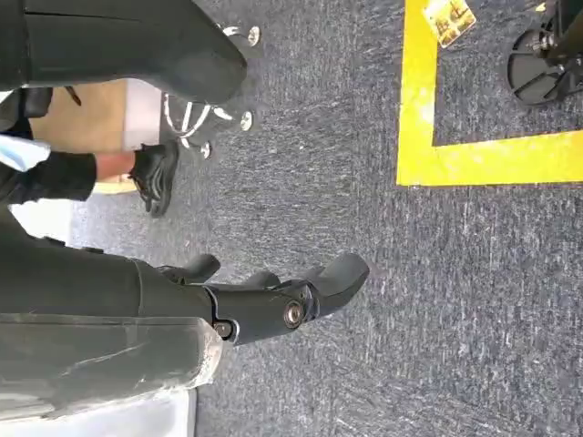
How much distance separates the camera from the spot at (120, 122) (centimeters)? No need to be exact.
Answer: 137 centimeters.
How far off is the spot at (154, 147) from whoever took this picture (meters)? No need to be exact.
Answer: 1.37 meters.
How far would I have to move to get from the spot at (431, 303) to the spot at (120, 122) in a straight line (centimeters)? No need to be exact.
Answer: 121 centimeters.
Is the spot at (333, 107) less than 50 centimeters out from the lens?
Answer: No.
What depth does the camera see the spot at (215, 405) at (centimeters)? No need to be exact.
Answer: 112 centimeters.
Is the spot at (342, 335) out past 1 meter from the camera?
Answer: No.
